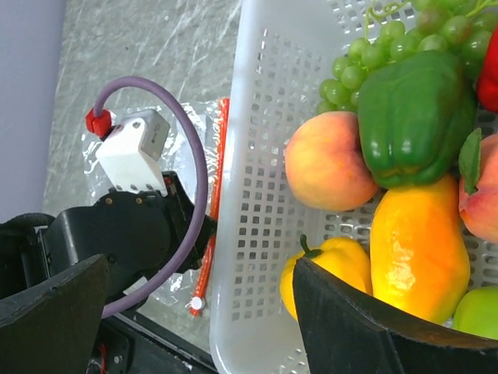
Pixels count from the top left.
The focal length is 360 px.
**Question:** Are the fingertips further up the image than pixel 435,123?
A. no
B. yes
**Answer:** A.

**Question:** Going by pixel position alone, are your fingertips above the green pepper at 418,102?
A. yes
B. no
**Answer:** B.

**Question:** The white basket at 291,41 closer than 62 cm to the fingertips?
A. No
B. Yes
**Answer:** B.

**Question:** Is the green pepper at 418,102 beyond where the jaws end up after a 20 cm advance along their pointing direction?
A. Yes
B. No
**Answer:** B.

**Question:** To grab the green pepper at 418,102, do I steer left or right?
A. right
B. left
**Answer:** A.

